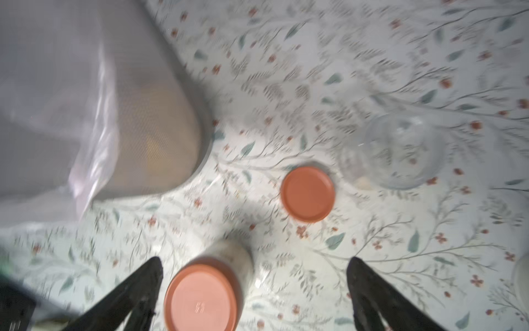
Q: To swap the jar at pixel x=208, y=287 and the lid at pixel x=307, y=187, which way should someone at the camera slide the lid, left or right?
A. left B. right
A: A. left
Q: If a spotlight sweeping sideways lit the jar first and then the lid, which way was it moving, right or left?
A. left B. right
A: B. right
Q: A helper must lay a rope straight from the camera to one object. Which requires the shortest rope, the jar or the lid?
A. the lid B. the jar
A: B. the jar
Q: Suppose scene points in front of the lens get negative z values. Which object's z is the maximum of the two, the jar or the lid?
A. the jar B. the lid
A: A. the jar
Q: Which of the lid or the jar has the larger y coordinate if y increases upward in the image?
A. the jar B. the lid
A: B. the lid
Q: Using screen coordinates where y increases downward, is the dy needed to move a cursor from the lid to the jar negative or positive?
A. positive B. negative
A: A. positive
